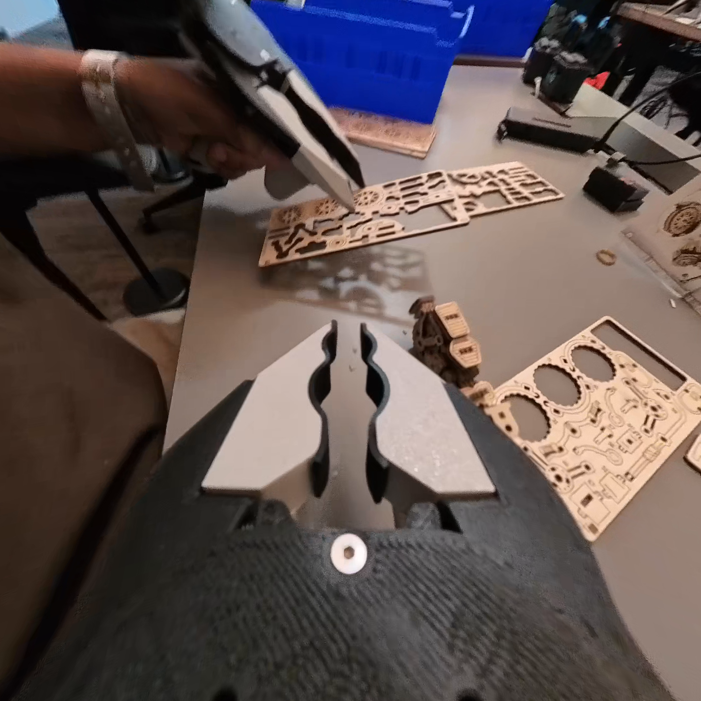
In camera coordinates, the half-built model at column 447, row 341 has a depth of 18 cm.
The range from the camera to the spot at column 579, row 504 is 17 cm.
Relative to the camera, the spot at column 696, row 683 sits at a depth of 13 cm.
